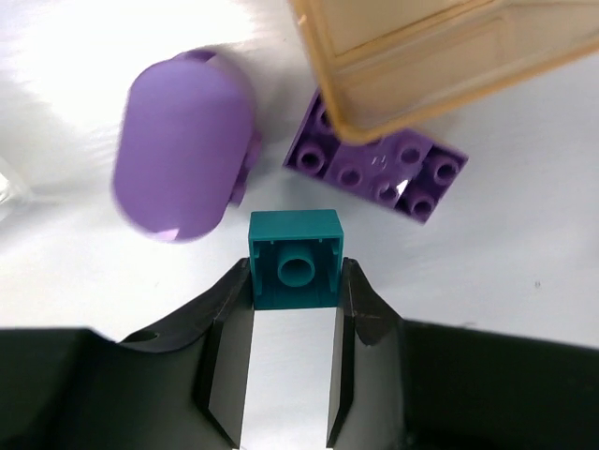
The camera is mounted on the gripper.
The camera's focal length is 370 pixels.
point (241, 272) distance to camera: 12.7 centimetres
point (164, 64) distance to camera: 10.5 centimetres
point (399, 284) distance to camera: 19.0 centimetres
point (360, 282) distance to camera: 11.7 centimetres
point (214, 84) distance to camera: 10.8 centimetres
point (272, 429) distance to camera: 24.9 centimetres
point (272, 429) to point (214, 84) straight line: 22.8 centimetres
point (242, 210) z-depth: 16.4 centimetres
